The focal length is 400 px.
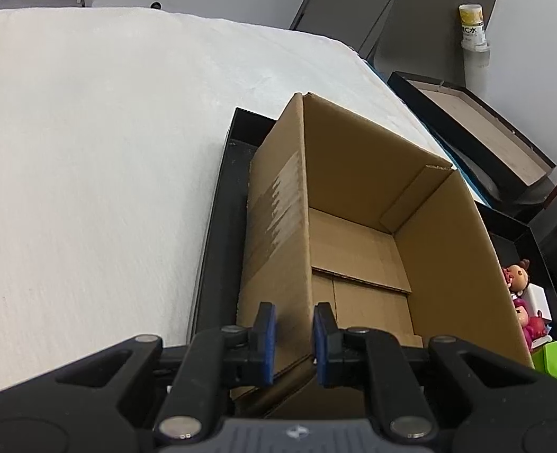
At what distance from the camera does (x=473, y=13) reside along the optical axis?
0.809 m

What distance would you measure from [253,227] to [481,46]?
3.061ft

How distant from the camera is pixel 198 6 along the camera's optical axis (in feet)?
4.612

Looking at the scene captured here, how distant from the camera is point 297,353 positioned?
14.1 centimetres

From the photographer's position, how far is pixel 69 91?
338 mm

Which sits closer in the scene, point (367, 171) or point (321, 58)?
point (367, 171)

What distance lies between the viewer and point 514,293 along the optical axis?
1.283ft

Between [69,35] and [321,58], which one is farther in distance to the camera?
[321,58]

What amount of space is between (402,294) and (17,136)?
1.156 ft

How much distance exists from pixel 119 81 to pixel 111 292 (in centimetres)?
25.1

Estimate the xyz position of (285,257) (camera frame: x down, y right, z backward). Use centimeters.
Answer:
(1.5, 0.3, -18.7)

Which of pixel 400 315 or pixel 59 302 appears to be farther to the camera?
pixel 400 315

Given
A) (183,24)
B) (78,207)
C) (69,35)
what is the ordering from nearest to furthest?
1. (78,207)
2. (69,35)
3. (183,24)

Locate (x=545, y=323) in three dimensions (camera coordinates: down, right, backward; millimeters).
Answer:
(115, 310, -376)

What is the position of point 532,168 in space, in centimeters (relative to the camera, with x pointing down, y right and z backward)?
(-13.6, 60.6, -80.1)

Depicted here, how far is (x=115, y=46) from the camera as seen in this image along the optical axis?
0.418 m

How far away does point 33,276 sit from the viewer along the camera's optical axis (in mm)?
215

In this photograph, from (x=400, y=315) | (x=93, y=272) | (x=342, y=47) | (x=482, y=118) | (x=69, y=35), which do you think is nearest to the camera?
(x=93, y=272)

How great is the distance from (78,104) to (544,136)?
1046 millimetres

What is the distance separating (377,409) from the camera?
65 millimetres

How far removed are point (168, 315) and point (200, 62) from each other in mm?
344

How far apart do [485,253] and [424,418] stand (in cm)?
22.5

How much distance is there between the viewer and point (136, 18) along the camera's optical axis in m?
0.478
